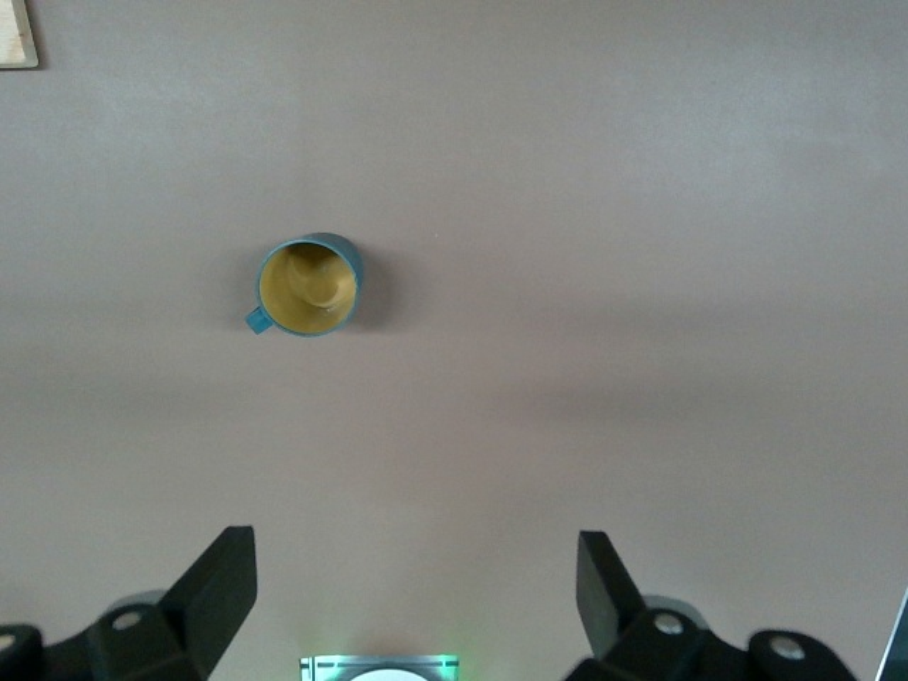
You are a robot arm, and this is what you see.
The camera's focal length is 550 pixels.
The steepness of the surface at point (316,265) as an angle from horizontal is 1 deg.
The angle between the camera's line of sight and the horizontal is 74 deg.
